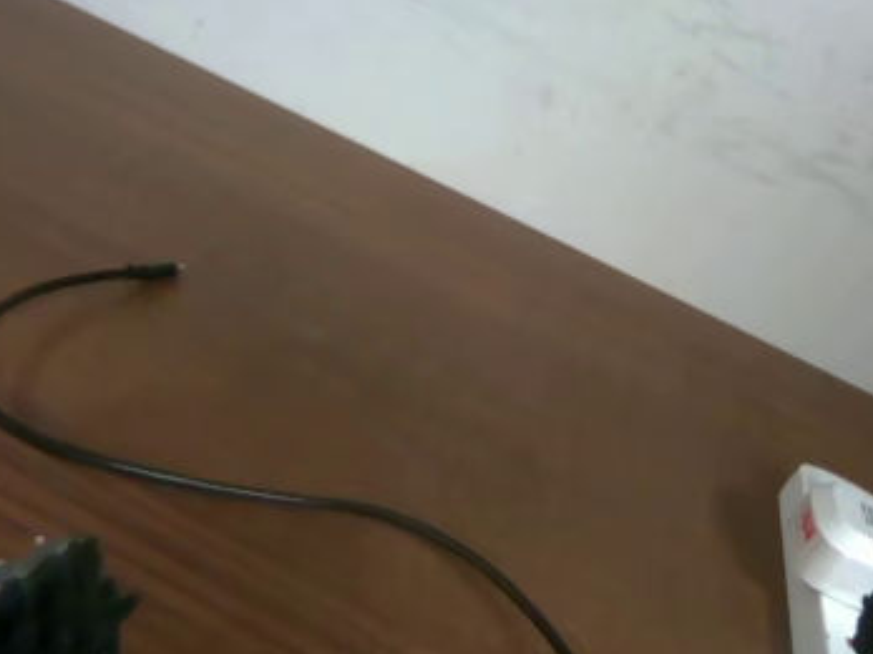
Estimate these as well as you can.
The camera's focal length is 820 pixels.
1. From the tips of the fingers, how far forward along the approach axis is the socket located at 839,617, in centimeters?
Estimated 19.2 cm.
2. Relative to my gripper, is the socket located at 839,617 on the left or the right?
Going by the photo, right.
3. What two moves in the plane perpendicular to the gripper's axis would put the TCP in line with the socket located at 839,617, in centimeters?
The gripper should go 14.6 cm to the right and 20.9 cm down.
